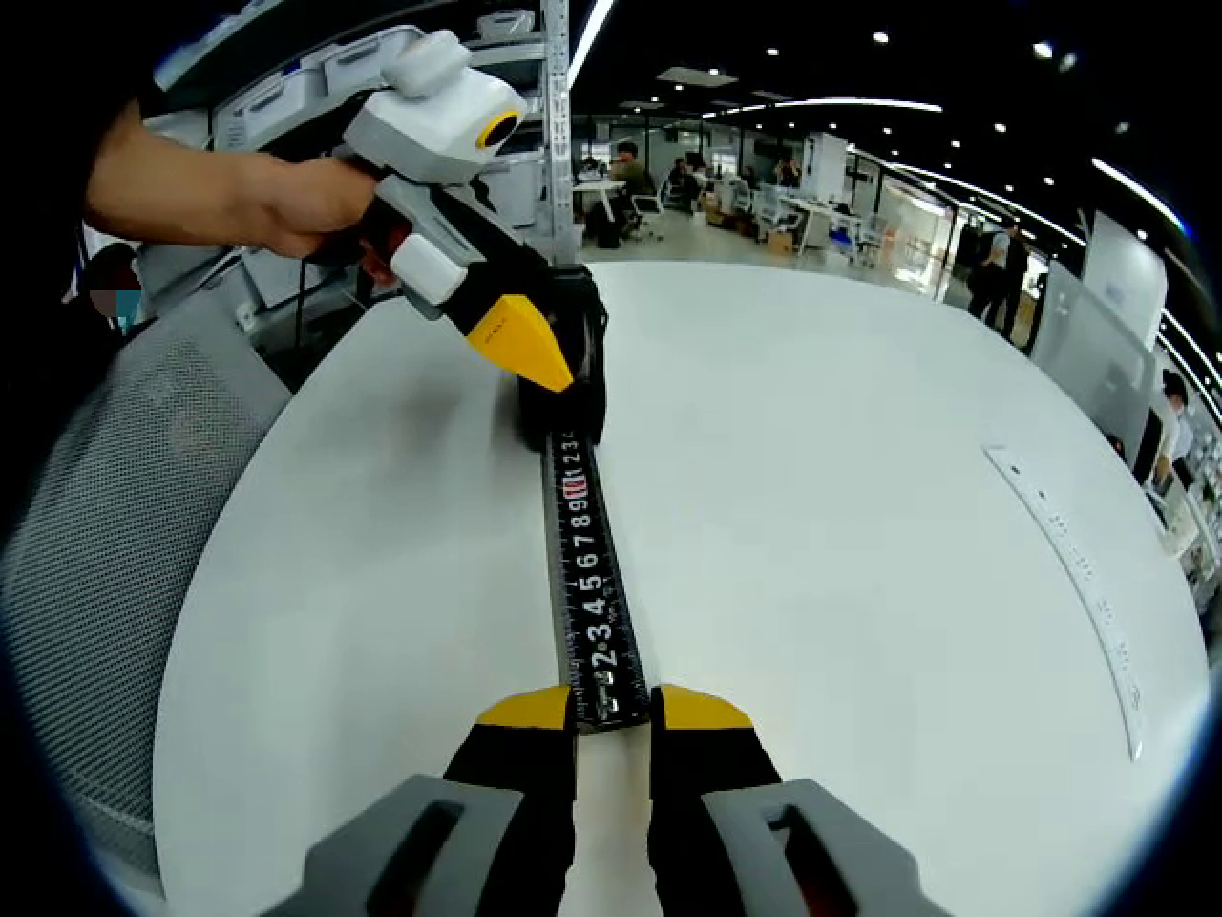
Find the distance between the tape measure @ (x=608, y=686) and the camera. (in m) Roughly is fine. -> 0.11
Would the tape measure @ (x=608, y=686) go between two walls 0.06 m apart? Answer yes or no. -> yes
